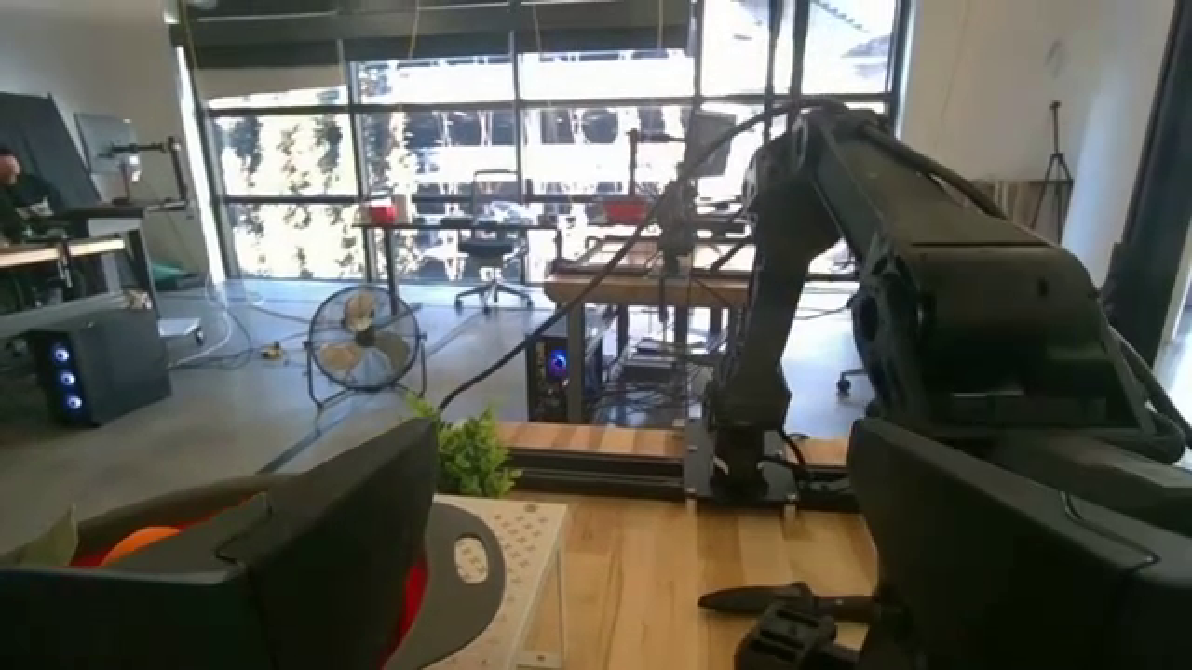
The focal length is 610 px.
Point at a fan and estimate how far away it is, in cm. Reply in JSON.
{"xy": [365, 335], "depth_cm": 313.3}
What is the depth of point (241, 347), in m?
3.806
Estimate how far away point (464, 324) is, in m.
4.336
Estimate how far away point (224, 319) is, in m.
4.169
